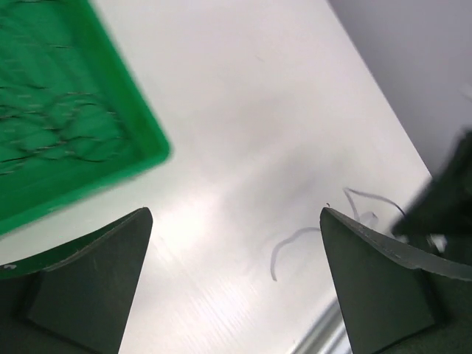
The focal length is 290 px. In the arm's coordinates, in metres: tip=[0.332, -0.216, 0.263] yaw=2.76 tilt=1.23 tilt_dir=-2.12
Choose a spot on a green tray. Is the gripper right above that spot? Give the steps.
Green tray: at (79, 129)
Spot straight below the gripper: (151, 249)
Gap right in the picture ≈ -0.102 m
Gap up in the picture ≈ 0.142 m
Picture right, in the arm's axes = (cos(yaw), sin(yaw)) = (cos(2.76), sin(2.76)) = (-0.928, 0.372)
Picture up, in the arm's axes = (-sin(yaw), cos(yaw)) = (-0.372, -0.928)
Move = gap right × picture right + gap up × picture up = -0.102 × (-0.928, 0.372) + 0.142 × (-0.372, -0.928) = (0.042, -0.170) m
Goal = tip + move = (0.332, -0.216) + (0.042, -0.170) = (0.374, -0.386) m
Length of the move = √(0.042² + (-0.170)²) = 0.175 m
Lined up (within 0.02 m)? 0.175 ≥ 0.02, so no
